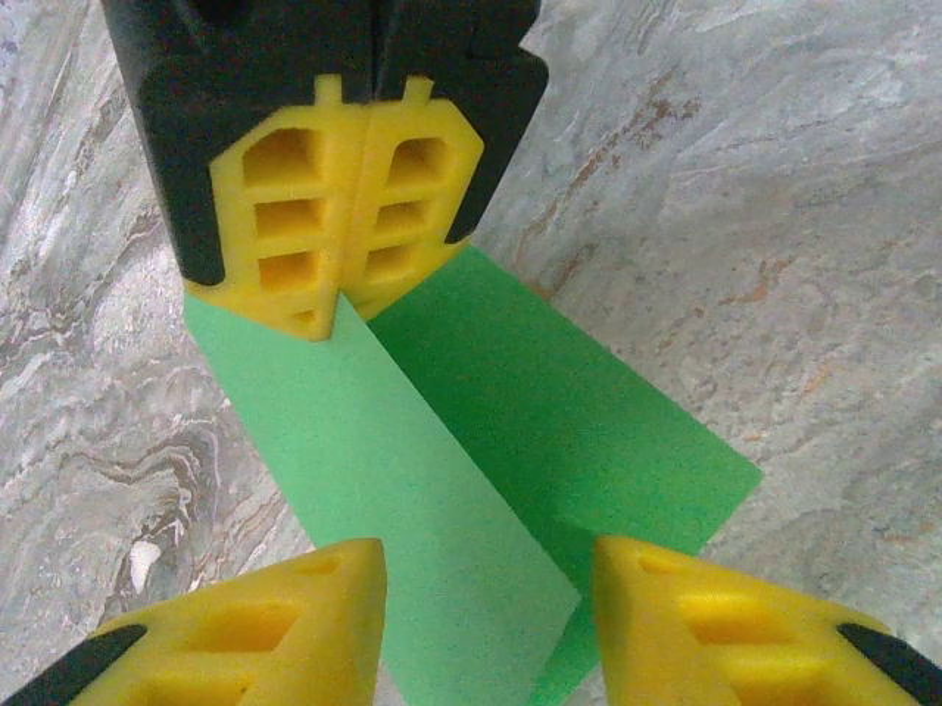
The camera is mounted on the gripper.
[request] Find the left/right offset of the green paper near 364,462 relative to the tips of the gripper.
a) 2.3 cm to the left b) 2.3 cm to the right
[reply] a
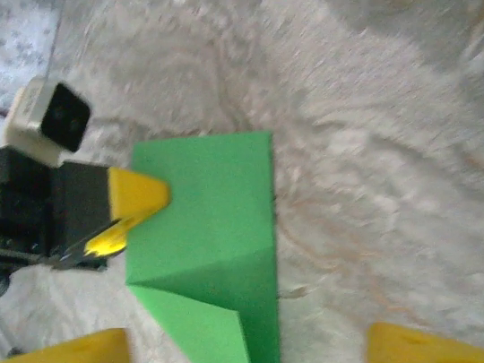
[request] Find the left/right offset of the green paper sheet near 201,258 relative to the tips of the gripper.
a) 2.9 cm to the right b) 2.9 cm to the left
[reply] b
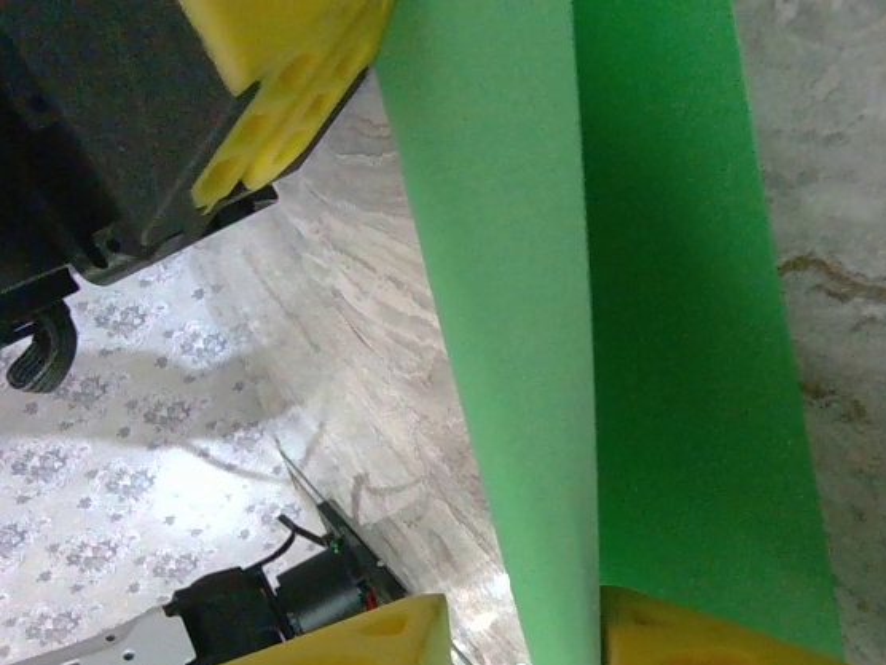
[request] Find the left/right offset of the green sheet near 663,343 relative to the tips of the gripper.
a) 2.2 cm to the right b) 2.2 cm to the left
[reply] a
